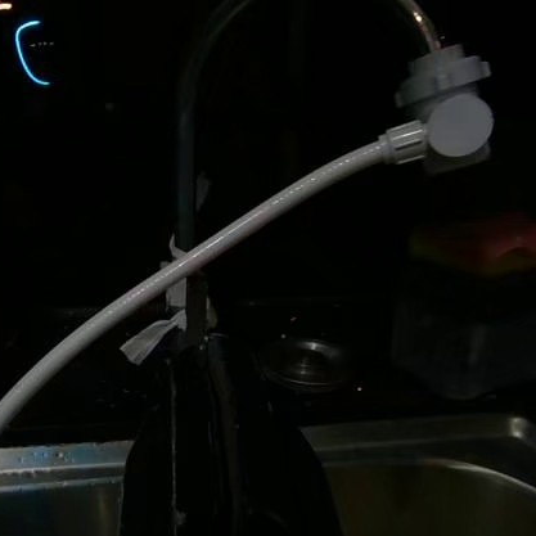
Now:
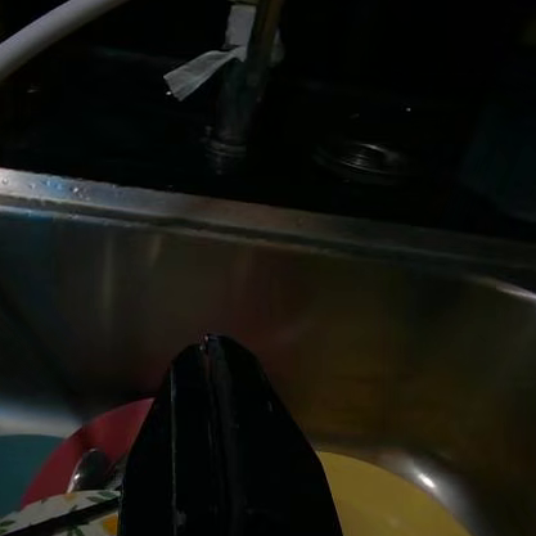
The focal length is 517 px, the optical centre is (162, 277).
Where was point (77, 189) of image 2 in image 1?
[62, 454]
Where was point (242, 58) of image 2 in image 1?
[183, 326]
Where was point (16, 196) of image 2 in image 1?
[8, 472]
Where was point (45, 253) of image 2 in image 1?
[42, 519]
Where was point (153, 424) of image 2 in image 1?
on the gripper
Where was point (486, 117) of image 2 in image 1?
[400, 308]
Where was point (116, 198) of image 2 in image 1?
[98, 455]
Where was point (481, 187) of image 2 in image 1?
[413, 368]
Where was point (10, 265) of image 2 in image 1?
out of view
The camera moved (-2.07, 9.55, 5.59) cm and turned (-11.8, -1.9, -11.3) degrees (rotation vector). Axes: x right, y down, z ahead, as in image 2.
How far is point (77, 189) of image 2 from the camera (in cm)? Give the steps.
Match in image 1: (62, 454)
Lens distortion: small
Corrected for the turn = (62, 454) rotated by (11.8, 1.9, 11.3) degrees = (63, 321)
Shift in y = 321 − 189 = 132 px
Pixels from centre = 321 − 277 = 44 px
Depth = (focal length × move down − pixels from centre × move ahead) / shift = (517 × 9.55 − 44 × 5.59) / 132 = (4937.35 − 245.96) / 132 = 4691.39 / 132 = 35.5 cm
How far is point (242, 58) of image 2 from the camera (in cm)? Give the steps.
Match in image 1: (183, 326)
Lens distortion: small
Corrected for the turn = (183, 326) rotated by (11.8, 1.9, 11.3) degrees = (201, 225)
Shift in y = 225 − 58 = 167 px
Pixels from centre = 225 − 277 = -52 px
Depth = (focal length × move down − pixels from centre × move ahead) / shift = (517 × 9.55 − (-52) × 5.59) / 167 = (4937.35 − (-290.68)) / 167 = 5228.03 / 167 = 31.3 cm
